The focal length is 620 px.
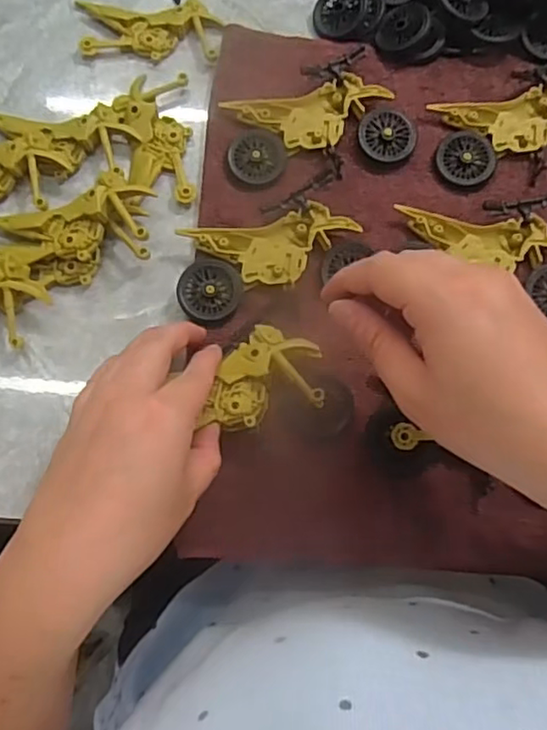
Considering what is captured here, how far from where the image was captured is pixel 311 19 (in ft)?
1.41

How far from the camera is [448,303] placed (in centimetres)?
23.5

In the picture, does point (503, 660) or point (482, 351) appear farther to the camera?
point (503, 660)

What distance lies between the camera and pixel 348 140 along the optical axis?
0.40 meters

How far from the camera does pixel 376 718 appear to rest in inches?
9.41

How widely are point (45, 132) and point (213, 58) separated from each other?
12.4 cm

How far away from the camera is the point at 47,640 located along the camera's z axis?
0.799 ft

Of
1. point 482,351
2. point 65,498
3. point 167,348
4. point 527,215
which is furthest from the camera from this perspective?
point 527,215

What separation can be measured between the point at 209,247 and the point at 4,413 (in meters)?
0.15

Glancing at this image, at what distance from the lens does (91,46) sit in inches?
16.19

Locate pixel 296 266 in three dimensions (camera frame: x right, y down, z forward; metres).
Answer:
(0.013, -0.058, 0.368)

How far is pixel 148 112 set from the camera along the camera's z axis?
39.7 cm

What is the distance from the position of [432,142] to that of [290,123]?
9.3 centimetres

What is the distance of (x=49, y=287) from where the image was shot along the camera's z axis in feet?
1.20

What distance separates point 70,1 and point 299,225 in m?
0.24

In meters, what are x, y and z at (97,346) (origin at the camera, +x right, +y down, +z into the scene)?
(-0.104, -0.011, 0.364)

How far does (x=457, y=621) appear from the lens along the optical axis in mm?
295

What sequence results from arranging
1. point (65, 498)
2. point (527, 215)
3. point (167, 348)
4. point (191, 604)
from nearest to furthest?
point (65, 498)
point (167, 348)
point (527, 215)
point (191, 604)

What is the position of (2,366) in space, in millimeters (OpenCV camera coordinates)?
(-158, 1, 359)

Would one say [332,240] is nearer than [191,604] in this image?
Yes

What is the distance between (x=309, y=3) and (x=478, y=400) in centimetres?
34.1

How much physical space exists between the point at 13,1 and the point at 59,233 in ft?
0.65

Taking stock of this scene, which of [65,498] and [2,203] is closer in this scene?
[65,498]
